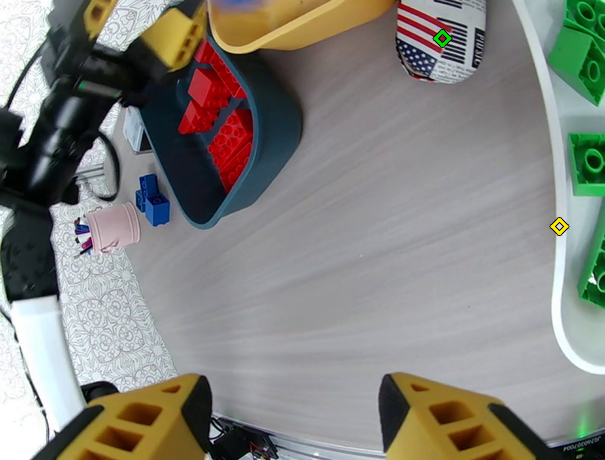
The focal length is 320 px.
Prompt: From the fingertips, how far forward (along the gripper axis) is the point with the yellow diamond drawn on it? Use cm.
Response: 3.5 cm

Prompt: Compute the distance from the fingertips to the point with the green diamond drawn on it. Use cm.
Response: 19.1 cm

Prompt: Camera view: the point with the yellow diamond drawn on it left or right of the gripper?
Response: right

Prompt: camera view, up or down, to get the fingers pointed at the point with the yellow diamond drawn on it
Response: up

